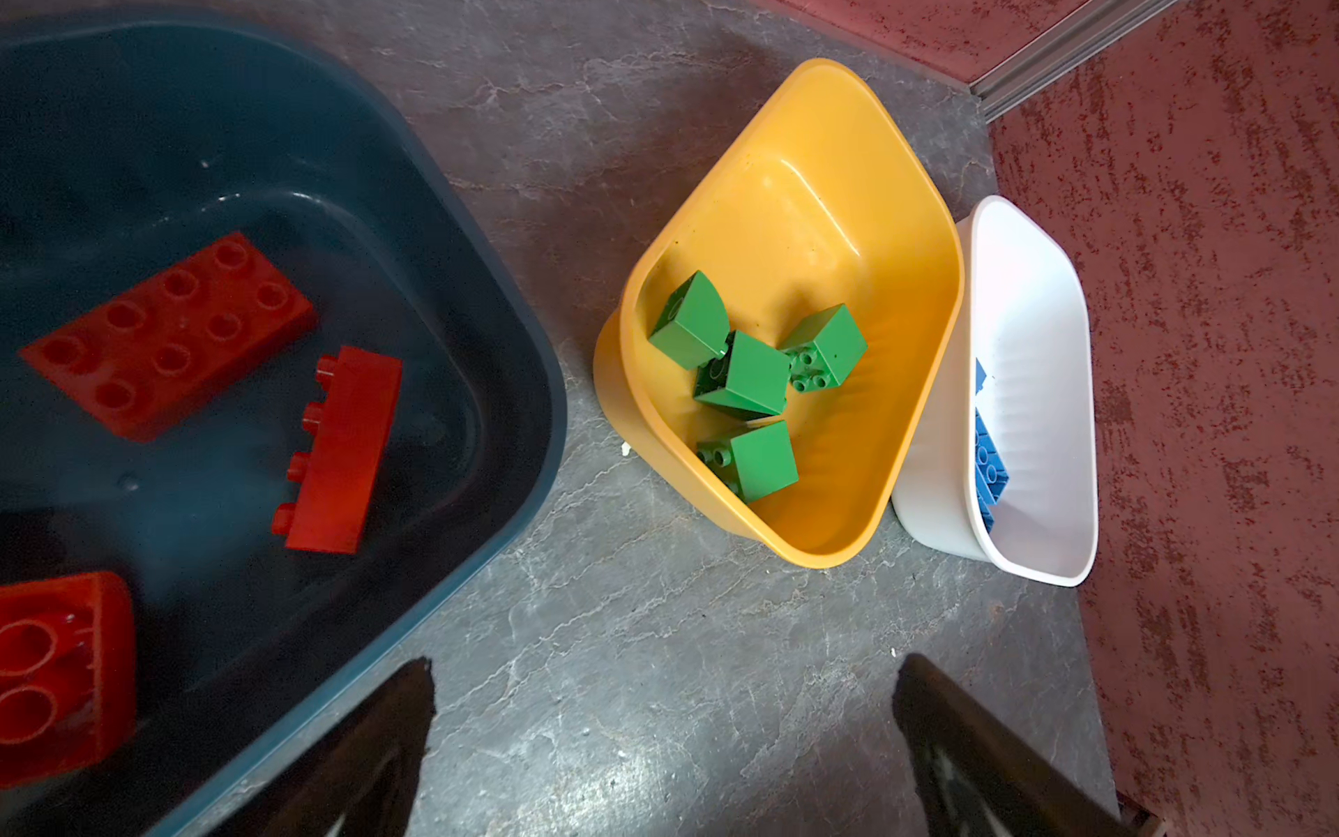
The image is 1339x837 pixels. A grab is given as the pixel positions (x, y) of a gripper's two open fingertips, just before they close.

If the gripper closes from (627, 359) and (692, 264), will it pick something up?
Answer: No

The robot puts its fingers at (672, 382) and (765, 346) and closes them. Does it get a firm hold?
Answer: Yes

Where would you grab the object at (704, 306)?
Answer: [[686, 409], [733, 326]]

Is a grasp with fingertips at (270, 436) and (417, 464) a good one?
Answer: Yes

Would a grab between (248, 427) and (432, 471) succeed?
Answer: Yes

